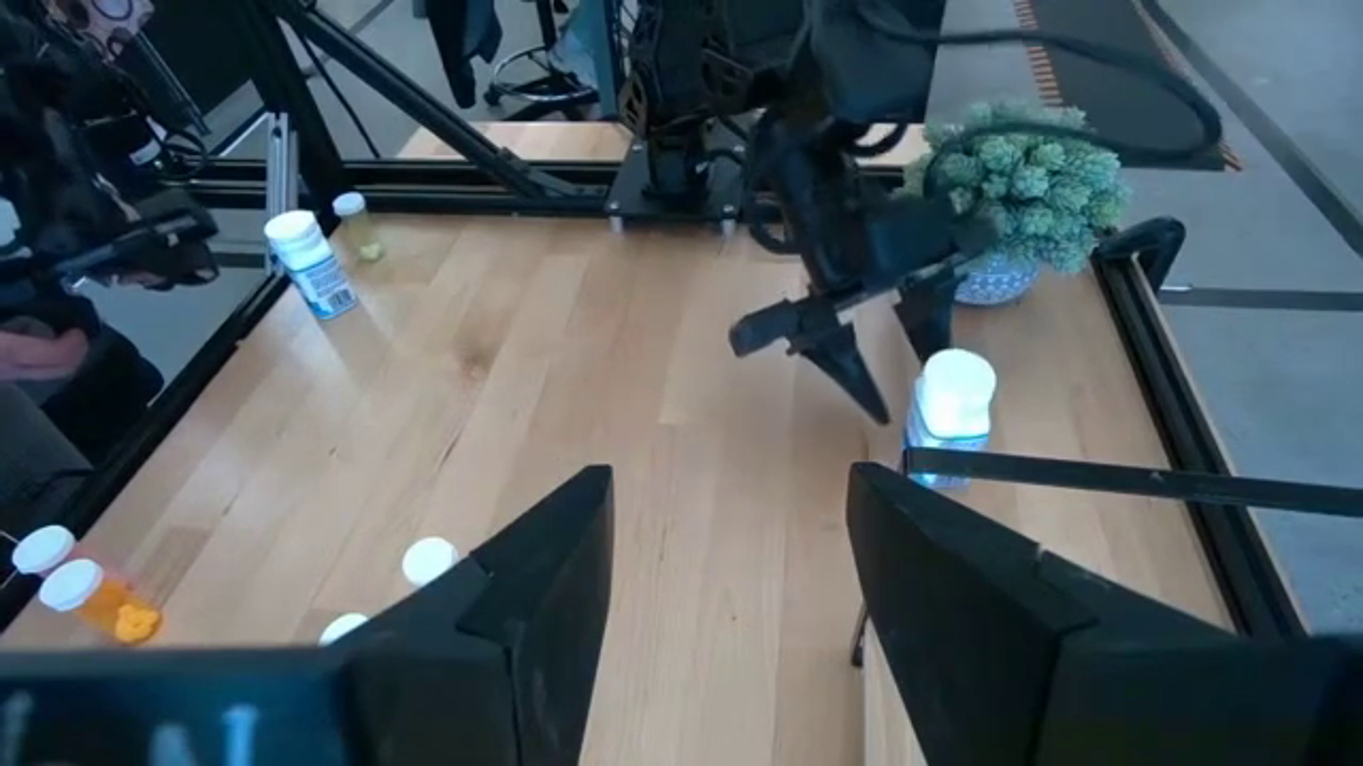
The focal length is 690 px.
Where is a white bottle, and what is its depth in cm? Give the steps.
Pixel: (301, 245)
Opposite edges: (282, 213), (337, 314)
Span in the image = √((337 - 282)² + (314 - 213)²) = 115 px
Real span ≈ 9.1 cm
Distance = focal length · real span / span in the image = 690 · 9.1 / 115 = 54.6 cm
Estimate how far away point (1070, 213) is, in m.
0.461
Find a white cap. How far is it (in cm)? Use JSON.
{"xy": [45, 550], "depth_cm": 38.0}
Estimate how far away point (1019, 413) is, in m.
0.471
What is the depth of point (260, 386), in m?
0.543
